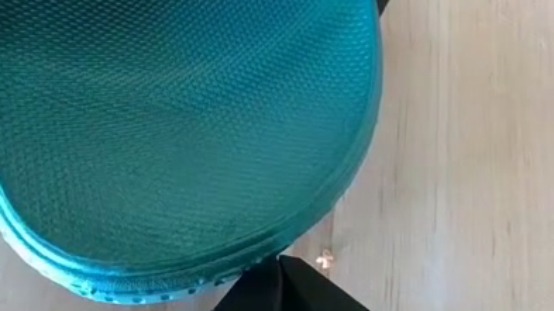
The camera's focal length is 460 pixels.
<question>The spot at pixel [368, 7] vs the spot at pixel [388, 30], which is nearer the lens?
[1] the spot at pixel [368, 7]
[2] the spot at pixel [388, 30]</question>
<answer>1</answer>
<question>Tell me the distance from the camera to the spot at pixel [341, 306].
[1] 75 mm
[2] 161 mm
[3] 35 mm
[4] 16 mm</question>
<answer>1</answer>
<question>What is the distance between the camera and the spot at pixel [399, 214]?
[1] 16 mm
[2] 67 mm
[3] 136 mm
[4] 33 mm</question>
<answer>3</answer>
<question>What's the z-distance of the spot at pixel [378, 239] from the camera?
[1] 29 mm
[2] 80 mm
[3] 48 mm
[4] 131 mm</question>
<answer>4</answer>
